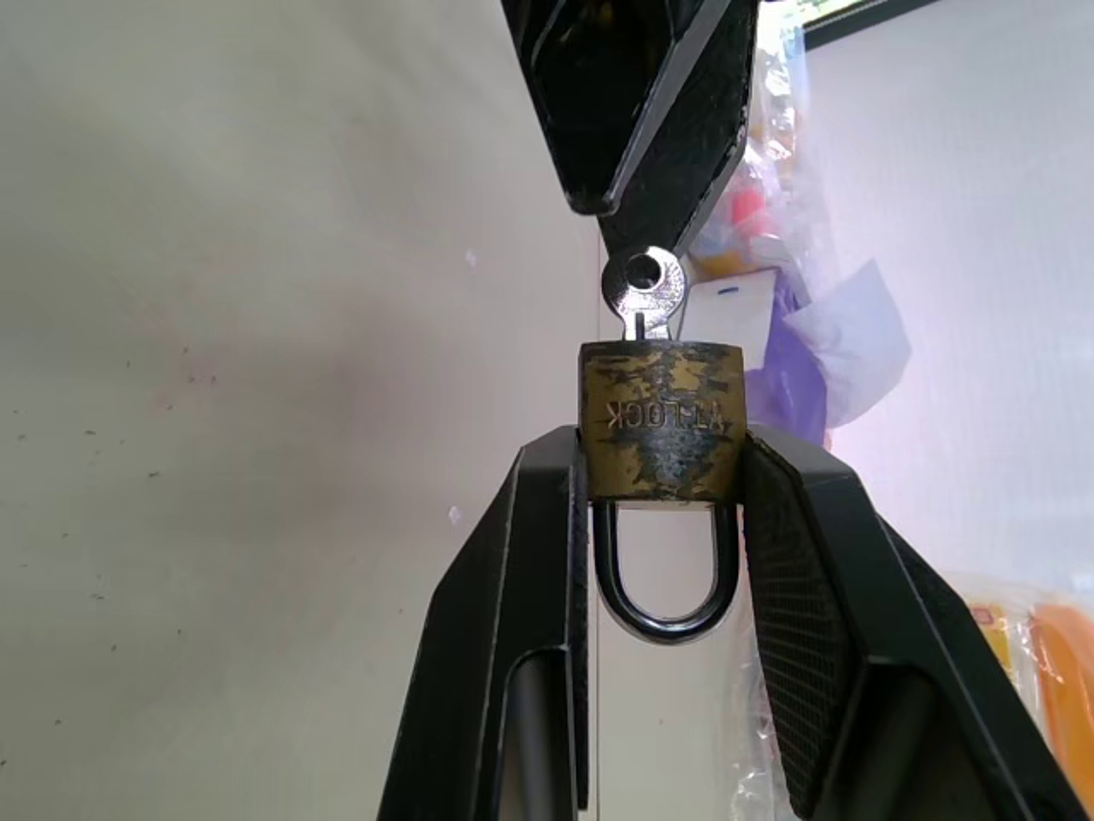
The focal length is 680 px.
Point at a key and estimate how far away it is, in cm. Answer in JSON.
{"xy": [646, 283], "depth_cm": 10.6}
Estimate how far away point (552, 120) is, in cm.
9.0
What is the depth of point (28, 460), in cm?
11.0
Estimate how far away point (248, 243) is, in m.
0.15
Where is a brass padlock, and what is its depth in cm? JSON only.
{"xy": [665, 421], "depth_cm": 9.4}
